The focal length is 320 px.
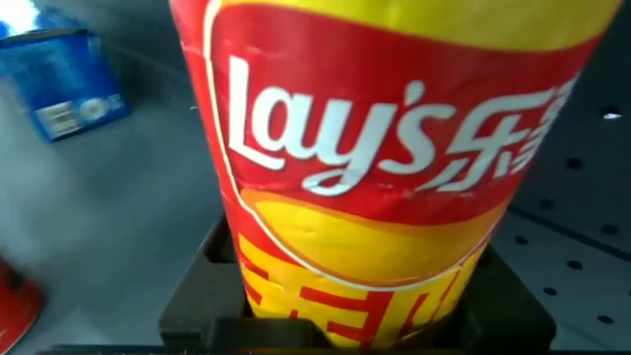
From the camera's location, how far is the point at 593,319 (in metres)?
0.157

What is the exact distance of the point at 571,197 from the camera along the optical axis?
0.452 ft

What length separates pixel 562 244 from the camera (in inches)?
5.89

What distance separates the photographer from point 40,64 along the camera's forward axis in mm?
279

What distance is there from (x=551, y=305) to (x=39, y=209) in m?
0.331

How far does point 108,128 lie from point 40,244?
0.473 ft

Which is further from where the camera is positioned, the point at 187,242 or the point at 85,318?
the point at 187,242

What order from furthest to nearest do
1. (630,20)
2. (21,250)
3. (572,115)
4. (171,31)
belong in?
(171,31) > (21,250) > (572,115) > (630,20)

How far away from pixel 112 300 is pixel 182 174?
0.358 ft

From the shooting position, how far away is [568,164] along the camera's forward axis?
132mm

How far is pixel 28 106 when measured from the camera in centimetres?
28.7

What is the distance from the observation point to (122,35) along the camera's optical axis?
36.4 cm

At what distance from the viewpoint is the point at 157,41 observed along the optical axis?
0.323 m

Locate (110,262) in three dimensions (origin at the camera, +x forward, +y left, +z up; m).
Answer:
(0.196, 0.123, -0.052)

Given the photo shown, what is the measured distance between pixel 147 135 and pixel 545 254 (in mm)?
318

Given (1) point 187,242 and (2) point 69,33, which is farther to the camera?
(2) point 69,33

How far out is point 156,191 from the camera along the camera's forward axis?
0.801ft

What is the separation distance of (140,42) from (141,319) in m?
0.298

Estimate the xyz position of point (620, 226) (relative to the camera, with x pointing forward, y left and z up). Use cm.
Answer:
(13.1, -12.6, -2.0)

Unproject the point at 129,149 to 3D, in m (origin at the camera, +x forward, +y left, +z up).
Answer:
(0.288, 0.164, 0.025)

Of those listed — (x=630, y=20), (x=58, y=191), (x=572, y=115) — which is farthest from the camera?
(x=58, y=191)

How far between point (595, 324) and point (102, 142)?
14.84 inches

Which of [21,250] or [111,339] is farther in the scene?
[21,250]
